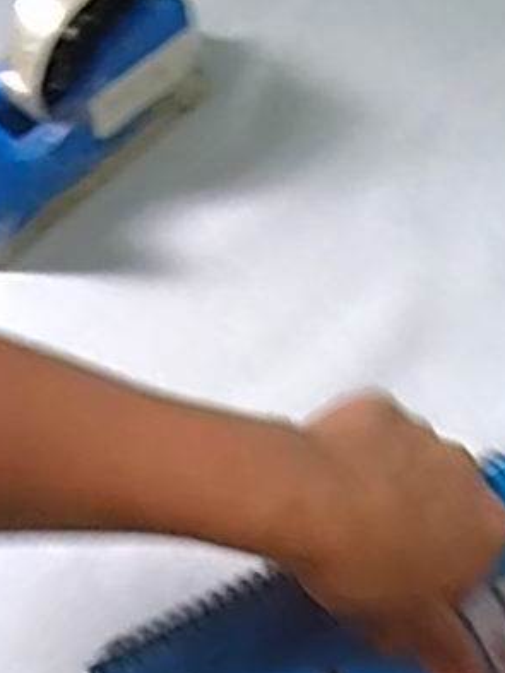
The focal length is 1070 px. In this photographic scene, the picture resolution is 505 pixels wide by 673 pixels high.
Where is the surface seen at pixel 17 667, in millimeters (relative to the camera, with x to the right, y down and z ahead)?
(-101, 142, 474)

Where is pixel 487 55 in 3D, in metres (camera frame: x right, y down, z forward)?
(0.137, -0.164, 0.617)

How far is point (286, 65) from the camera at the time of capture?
0.601 m

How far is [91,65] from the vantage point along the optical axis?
20.49 inches

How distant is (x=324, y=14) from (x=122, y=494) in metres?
0.380

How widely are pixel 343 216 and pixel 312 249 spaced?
2.7 centimetres

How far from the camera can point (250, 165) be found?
0.577 metres

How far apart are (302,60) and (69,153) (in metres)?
0.156

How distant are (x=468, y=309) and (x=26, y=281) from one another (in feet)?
0.742

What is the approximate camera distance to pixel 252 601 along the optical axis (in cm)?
42.8

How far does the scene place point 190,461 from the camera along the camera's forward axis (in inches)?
13.06

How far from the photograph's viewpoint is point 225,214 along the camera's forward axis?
567 millimetres

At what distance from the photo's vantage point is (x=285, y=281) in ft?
1.810

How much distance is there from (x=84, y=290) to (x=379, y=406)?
0.676 feet

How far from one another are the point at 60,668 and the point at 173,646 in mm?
78

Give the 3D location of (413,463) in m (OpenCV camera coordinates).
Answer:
(0.056, 0.043, 0.375)

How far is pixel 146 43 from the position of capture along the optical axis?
527 mm

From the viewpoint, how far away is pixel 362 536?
34.9 cm
